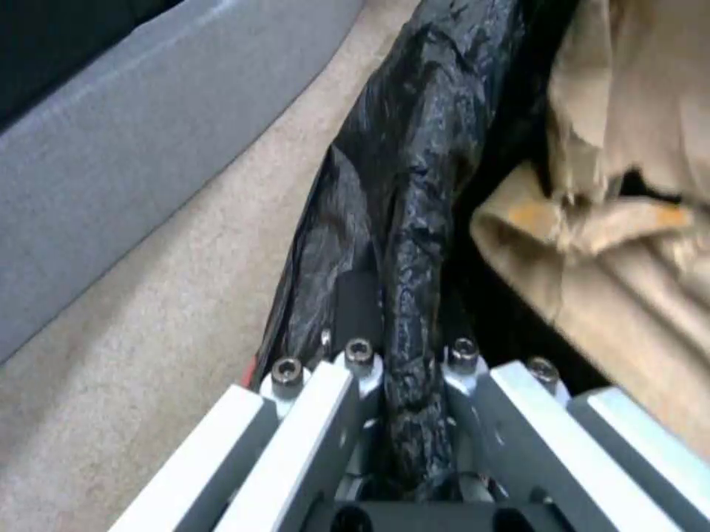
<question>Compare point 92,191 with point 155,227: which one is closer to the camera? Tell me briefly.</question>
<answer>Point 92,191 sits closer.</answer>
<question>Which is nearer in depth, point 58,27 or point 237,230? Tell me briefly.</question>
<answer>Point 58,27 is closest.</answer>
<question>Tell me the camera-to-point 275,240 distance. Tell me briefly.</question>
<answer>I'd estimate 507 millimeters.</answer>
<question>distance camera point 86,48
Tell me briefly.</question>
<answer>Looks like 387 millimeters.</answer>
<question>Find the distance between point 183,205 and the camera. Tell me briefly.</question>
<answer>Looks like 540 millimeters.</answer>
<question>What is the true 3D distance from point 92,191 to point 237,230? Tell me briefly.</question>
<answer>Somewhere around 173 millimeters.</answer>
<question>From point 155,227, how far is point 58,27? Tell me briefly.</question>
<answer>They're about 208 millimeters apart.</answer>
